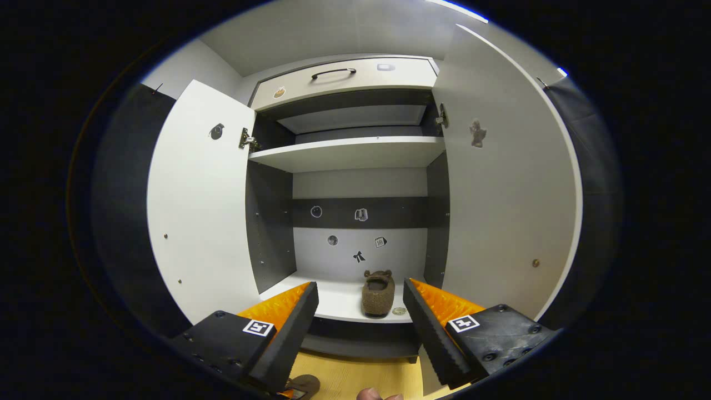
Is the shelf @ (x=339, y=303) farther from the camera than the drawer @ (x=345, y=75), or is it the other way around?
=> shelf
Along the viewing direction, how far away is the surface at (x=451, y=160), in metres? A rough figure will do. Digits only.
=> 0.30
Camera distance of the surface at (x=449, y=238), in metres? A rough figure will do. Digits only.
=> 0.33
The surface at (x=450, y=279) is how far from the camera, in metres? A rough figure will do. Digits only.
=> 0.29
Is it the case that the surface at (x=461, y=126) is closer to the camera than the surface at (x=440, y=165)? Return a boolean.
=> true
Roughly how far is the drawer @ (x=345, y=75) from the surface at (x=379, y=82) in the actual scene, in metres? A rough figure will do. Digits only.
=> 0.09
